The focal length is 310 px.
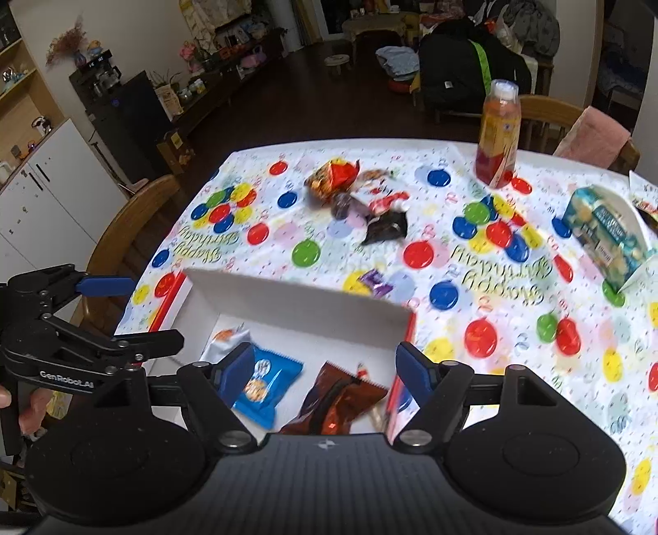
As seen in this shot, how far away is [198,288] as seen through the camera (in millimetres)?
381

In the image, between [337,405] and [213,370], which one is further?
[337,405]

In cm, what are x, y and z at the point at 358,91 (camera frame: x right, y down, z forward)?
(28.6, -158.6, 232.9)

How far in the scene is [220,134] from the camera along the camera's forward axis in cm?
239.4

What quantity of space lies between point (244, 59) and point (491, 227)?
3.732m

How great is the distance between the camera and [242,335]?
0.356 m

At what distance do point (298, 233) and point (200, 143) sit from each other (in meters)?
2.428

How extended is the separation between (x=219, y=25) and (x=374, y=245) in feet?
12.144

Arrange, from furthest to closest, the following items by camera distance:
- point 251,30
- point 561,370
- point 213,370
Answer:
point 251,30 → point 561,370 → point 213,370

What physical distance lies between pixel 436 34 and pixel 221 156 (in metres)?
1.760

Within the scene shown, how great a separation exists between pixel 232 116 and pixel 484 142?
108.88 inches

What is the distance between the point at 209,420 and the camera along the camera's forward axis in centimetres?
6.2

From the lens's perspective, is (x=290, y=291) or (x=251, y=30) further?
(x=251, y=30)

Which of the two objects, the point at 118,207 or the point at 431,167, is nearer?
the point at 431,167

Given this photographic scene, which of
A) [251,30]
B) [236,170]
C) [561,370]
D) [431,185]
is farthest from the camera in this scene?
[251,30]

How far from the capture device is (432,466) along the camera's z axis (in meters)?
0.047

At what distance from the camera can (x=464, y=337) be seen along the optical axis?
0.338 m

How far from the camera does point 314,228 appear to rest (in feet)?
1.612

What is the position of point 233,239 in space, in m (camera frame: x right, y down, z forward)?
(-0.158, -0.060, 0.515)

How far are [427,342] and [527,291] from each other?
0.161 m

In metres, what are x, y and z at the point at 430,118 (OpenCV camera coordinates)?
(0.730, -1.079, 1.854)

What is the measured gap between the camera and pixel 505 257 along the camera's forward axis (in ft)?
1.261

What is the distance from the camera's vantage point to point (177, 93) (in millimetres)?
2272
